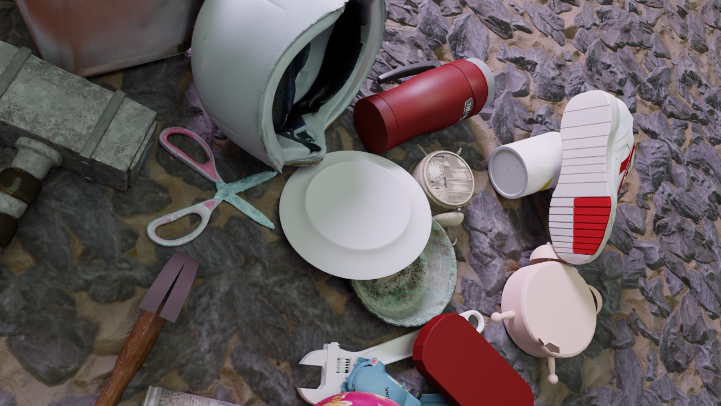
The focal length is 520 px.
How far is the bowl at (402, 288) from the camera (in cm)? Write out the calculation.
Opposite edges: (364, 307), (452, 243)
True size parallel to the image plane ≈ 13.8 cm
Apparent size = √((452 − 364)² + (307 − 243)²) = 109 px
Depth = focal length × true size ÷ apparent size = 520 × 13.8 ÷ 109 = 65.8 cm
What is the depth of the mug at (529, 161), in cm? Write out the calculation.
Opposite edges: (488, 176), (562, 154)
True size parallel to the image plane ≈ 11.5 cm
Apparent size = √((562 − 488)² + (176 − 154)²) = 77 px
Depth = focal length × true size ÷ apparent size = 520 × 11.5 ÷ 77 = 77.7 cm
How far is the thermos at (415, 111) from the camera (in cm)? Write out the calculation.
Opposite edges: (356, 130), (493, 76)
True size parallel to the image plane ≈ 20.6 cm
Apparent size = √((493 − 356)² + (130 − 76)²) = 147 px
Depth = focal length × true size ÷ apparent size = 520 × 20.6 ÷ 147 = 72.9 cm
